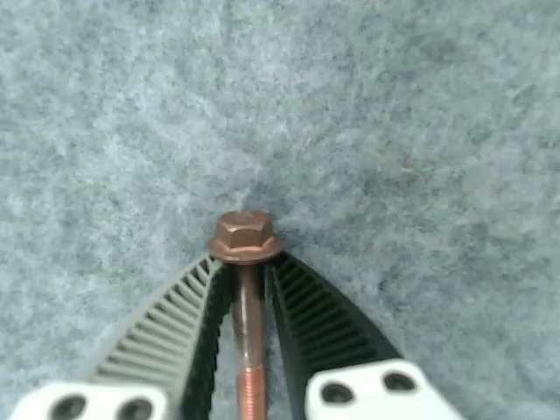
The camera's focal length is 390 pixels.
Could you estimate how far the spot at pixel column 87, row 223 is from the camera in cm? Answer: Looks like 12 centimeters.
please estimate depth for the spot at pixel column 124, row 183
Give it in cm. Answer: Roughly 12 centimeters from the viewpoint.
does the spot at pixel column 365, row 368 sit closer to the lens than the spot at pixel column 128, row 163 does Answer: yes
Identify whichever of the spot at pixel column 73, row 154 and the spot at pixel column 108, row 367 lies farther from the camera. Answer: It would be the spot at pixel column 73, row 154.
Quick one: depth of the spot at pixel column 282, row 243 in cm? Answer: Somewhere near 12 centimeters.
